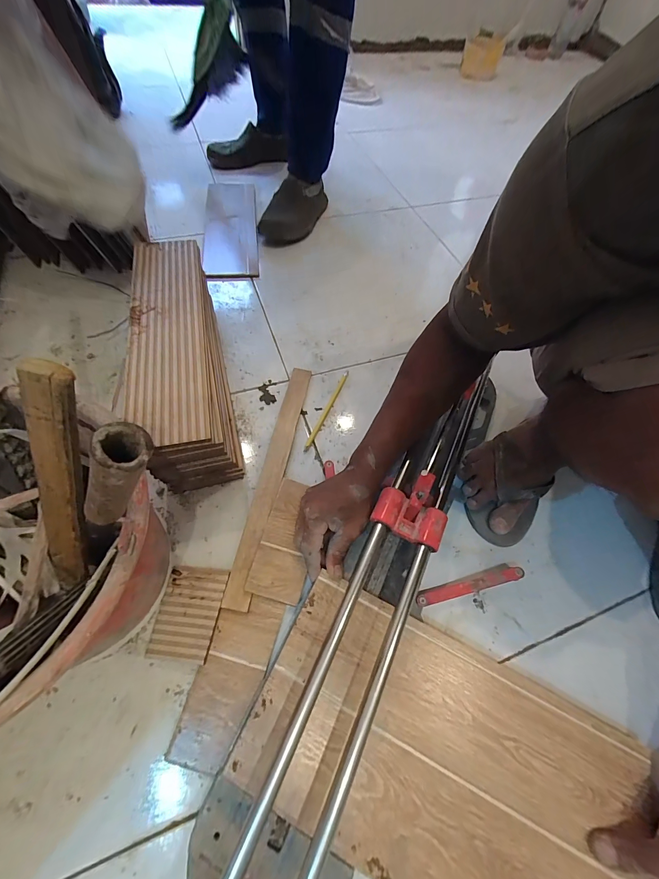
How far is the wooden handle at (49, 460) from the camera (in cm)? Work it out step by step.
Edge pixels: (43, 359), (70, 587)
Real size parallel to the image plane ≈ 17.1 cm
Size in pixels = √((70 - 43)² + (587 - 359)²) = 230 px
Focal length ≈ 330 px
Depth = focal length · real size / size in pixels = 330 · 17.1 / 230 = 24.5 cm
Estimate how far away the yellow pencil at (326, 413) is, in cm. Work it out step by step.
Edge pixels: (347, 372), (305, 450)
Real size parallel to the image plane ≈ 15.3 cm
Size in pixels = √((347 - 305)² + (450 - 372)²) = 89 px
Depth = focal length · real size / size in pixels = 330 · 15.3 / 89 = 56.7 cm
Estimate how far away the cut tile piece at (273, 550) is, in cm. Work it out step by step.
Edge pixels: (305, 485), (269, 599)
Real size parallel to the image plane ≈ 16.1 cm
Size in pixels = √((305 - 269)² + (599 - 485)²) = 120 px
Depth = focal length · real size / size in pixels = 330 · 16.1 / 120 = 44.3 cm
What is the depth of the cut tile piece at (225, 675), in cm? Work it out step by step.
Edge pixels: (260, 597), (191, 770)
Real size parallel to the image plane ≈ 21.1 cm
Size in pixels = √((260 - 191)² + (770 - 597)²) = 186 px
Depth = focal length · real size / size in pixels = 330 · 21.1 / 186 = 37.4 cm
